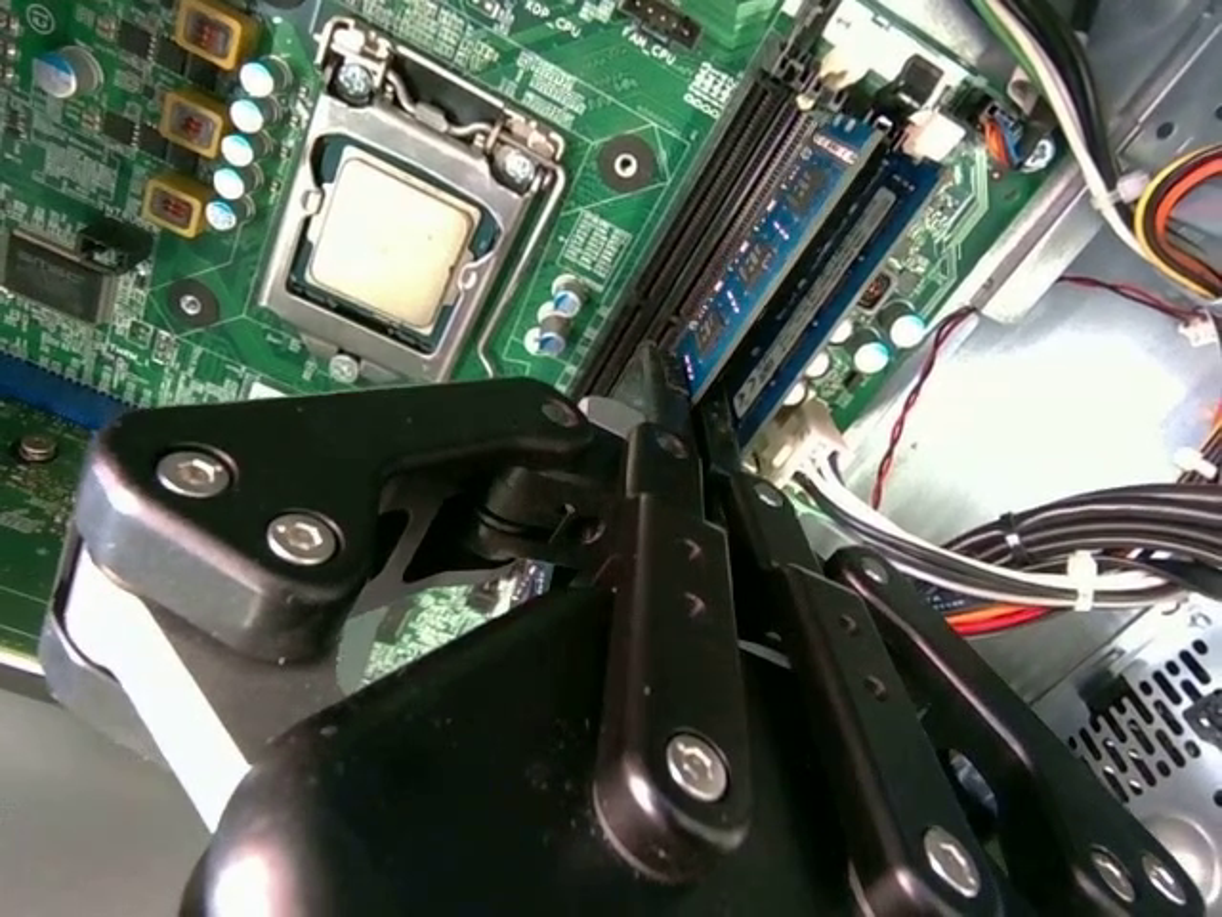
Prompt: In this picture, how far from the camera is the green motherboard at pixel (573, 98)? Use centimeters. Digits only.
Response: 15.2

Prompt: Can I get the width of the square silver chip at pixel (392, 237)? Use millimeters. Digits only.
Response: 30

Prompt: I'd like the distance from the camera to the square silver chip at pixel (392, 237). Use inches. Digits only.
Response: 6.3

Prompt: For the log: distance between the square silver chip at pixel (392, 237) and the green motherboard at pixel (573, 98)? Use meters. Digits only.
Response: 0.048

